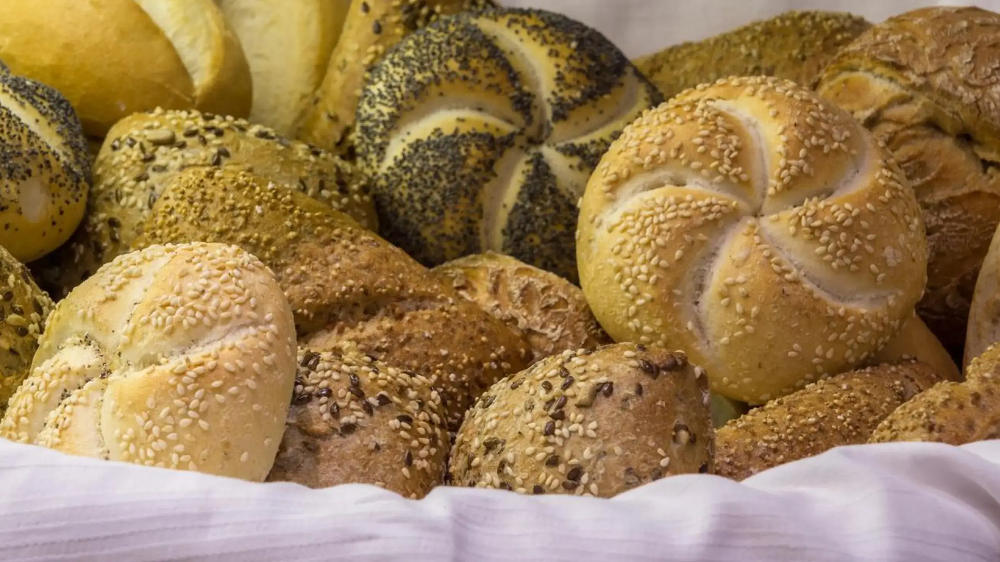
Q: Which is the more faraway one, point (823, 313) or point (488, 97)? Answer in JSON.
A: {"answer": "point (488, 97)"}
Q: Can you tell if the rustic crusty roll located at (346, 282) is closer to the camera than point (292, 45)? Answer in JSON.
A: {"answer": true}
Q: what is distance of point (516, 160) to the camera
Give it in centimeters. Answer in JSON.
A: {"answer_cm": 60.0}
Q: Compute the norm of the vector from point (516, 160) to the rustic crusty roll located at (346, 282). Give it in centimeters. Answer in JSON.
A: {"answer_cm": 9.0}
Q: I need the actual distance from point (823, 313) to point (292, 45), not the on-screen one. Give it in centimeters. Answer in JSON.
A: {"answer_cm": 24.4}
